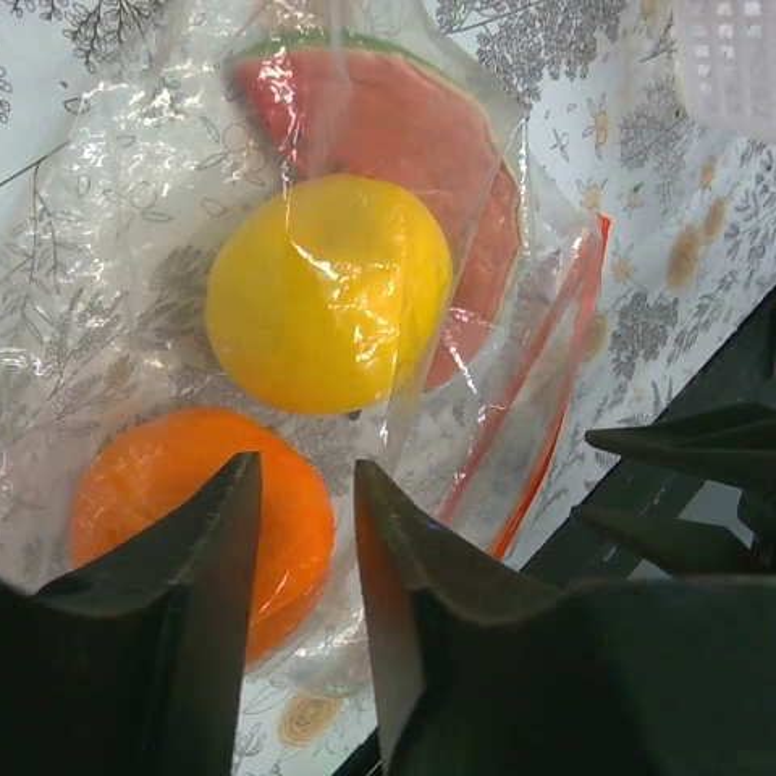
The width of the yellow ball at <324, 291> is 70 mm.
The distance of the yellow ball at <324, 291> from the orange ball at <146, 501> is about 71 mm.
